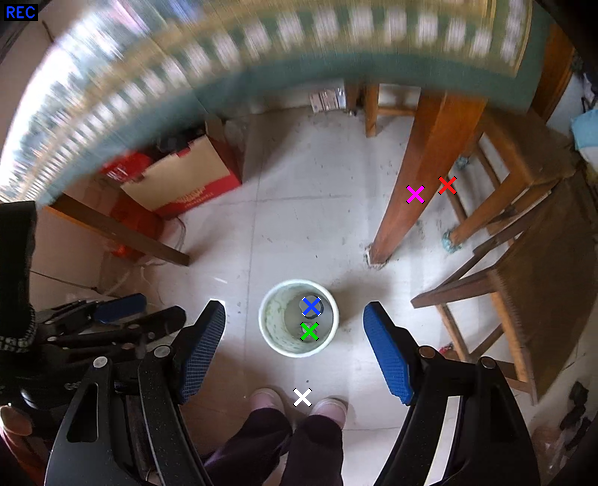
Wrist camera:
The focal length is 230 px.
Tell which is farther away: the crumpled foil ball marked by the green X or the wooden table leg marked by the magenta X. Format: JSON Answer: {"answer": "crumpled foil ball"}
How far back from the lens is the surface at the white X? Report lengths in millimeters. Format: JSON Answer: {"answer_mm": 597}
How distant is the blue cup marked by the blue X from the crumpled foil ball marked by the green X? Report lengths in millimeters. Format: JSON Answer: {"answer_mm": 71}
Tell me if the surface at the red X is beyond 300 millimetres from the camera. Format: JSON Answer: {"answer": true}
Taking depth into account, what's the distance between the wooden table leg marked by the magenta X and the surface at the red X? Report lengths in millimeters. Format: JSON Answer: {"answer_mm": 424}
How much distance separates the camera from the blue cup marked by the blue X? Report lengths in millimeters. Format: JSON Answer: {"answer_mm": 649}
